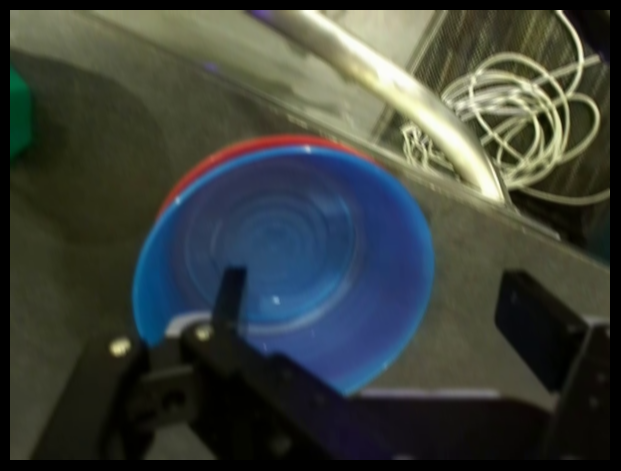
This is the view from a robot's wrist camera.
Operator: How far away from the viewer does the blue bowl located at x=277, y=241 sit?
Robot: About 222mm.
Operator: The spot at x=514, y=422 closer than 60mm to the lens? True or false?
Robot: False.
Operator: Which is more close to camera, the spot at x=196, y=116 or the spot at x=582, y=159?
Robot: The spot at x=196, y=116.
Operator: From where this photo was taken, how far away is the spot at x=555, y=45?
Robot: About 1057mm.
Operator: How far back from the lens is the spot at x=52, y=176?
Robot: About 227mm.
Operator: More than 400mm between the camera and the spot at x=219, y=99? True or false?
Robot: False.
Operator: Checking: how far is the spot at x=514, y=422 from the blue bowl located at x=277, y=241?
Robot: About 148mm.
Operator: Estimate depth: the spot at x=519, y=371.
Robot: About 278mm.
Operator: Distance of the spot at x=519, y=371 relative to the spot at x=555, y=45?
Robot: About 1023mm.
